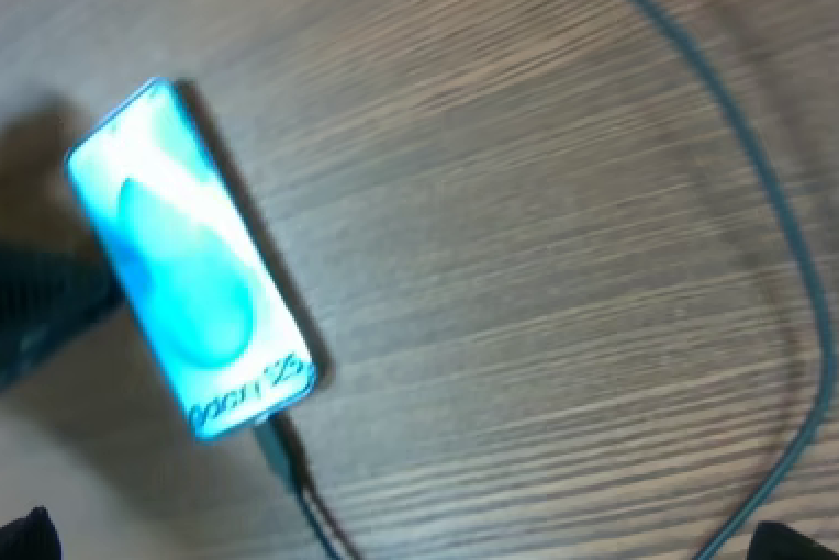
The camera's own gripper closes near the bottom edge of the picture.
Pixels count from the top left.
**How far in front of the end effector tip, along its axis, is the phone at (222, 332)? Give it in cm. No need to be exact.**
19

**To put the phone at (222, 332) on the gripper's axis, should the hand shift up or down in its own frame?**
down

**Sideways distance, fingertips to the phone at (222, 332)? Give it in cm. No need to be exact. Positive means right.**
-8

